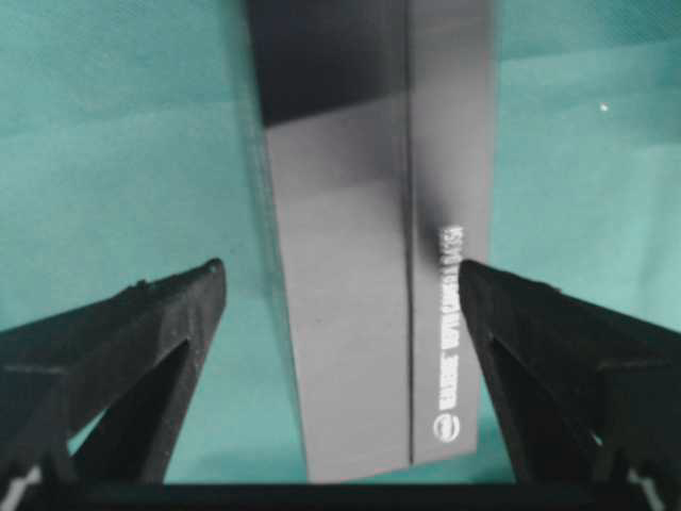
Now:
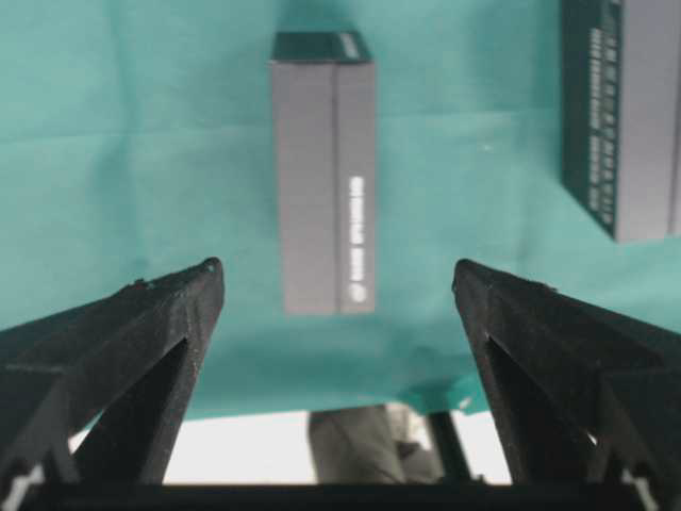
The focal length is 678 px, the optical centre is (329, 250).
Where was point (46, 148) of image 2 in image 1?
out of view
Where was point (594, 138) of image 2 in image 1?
out of view
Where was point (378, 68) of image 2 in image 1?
out of view
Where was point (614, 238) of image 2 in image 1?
out of view
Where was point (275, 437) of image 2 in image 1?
hidden
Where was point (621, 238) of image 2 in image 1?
out of view
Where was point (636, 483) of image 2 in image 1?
on the gripper
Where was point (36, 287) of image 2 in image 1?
out of view
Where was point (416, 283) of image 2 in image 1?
hidden
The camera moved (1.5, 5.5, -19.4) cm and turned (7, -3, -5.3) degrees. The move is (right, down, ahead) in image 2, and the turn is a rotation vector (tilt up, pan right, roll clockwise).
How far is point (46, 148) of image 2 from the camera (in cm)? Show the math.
In image 1: out of view, so can't triangulate
Depth by eye ≈ 41.7 cm
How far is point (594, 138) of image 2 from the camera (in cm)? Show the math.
In image 1: out of view, so can't triangulate
Depth by eye ≈ 38.8 cm
